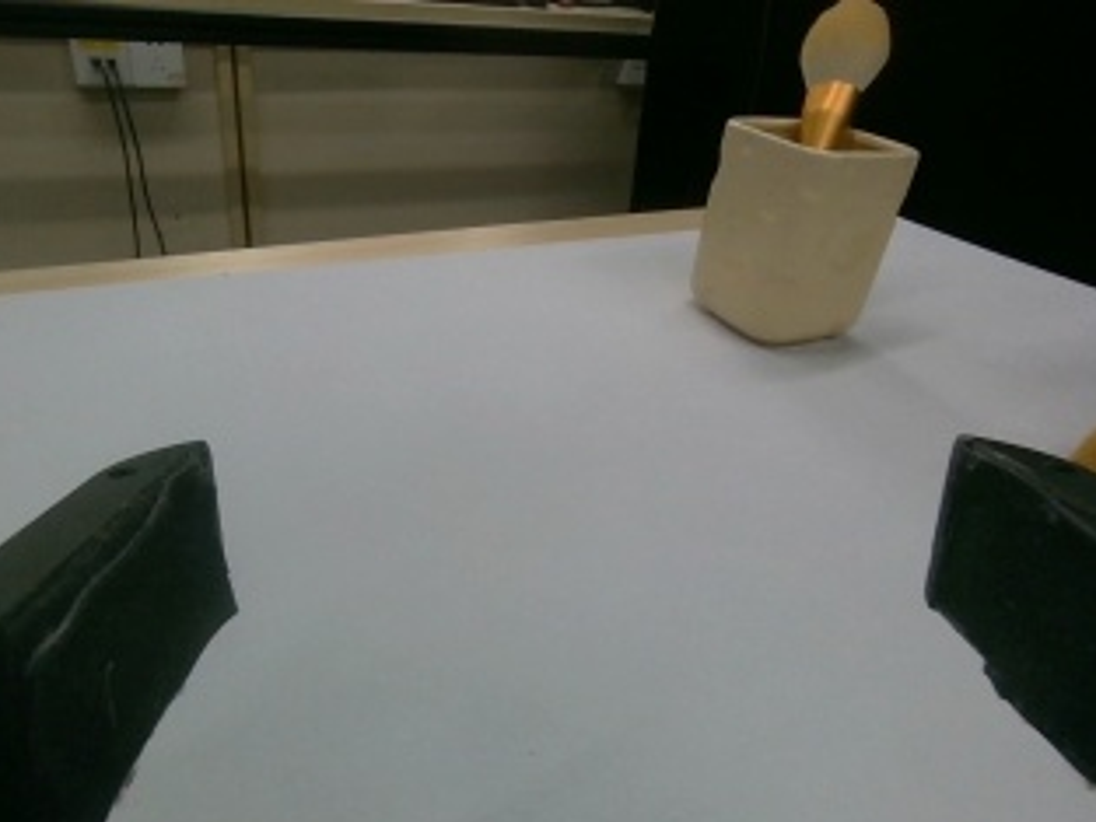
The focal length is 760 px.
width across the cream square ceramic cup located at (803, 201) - 3.8 inches
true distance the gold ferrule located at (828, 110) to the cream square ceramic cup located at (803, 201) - 2.4 inches
